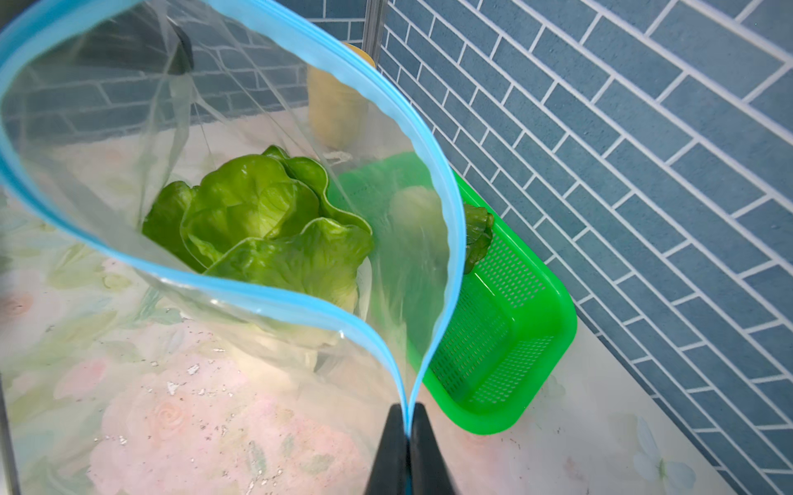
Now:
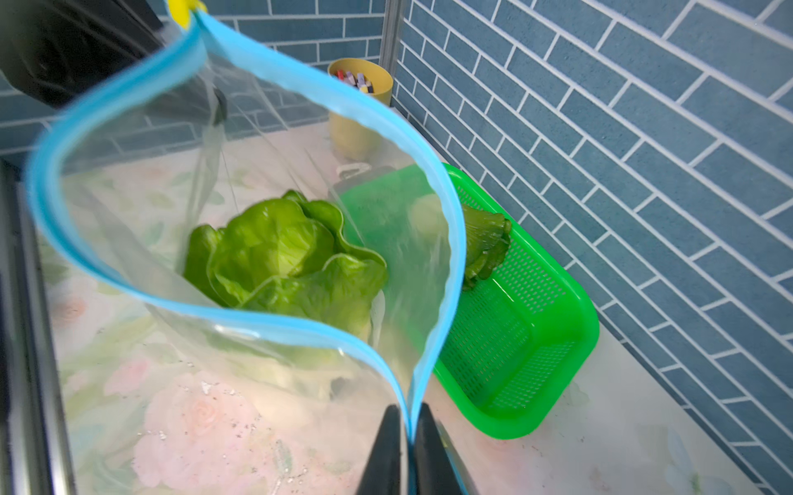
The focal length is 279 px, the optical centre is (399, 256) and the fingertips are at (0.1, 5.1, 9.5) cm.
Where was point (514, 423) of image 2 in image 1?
[494, 418]
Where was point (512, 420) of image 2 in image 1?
[492, 415]
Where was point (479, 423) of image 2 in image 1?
[459, 418]
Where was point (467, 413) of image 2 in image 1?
[447, 409]
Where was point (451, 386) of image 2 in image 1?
[430, 381]
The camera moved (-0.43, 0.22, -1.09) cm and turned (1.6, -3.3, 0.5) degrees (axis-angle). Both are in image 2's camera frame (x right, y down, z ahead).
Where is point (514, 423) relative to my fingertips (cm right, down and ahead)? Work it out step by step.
Same point in image 1: (494, 418)
Lens distortion: small
With the camera's turn undone = (494, 418) rotated by (-1.6, 3.3, -0.5) degrees = (516, 431)
Parallax in y = 431 − 423 = 8 px, too small to triangulate
Depth ≈ 30.3 cm
Right of the camera ≈ 12.5 cm
Down from the camera ≈ 16.9 cm
Offset = (right, down, depth) − fingertips = (12.5, 16.9, 30.3) − (0.1, 5.1, 9.5) = (12.4, 11.8, 20.8) cm
Between the fingers? no
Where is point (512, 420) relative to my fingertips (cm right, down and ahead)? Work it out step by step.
Same point in image 1: (492, 415)
Lens distortion: small
With the camera's turn undone = (492, 415) rotated by (-1.6, 3.3, -0.5) degrees = (513, 428)
Parallax in y = 428 − 420 = 8 px, too small to triangulate
Depth ≈ 30.5 cm
Right of the camera ≈ 12.3 cm
Down from the camera ≈ 16.8 cm
Offset = (right, down, depth) − fingertips = (12.3, 16.8, 30.5) − (0.1, 5.1, 9.5) = (12.2, 11.7, 21.0) cm
Between the fingers? no
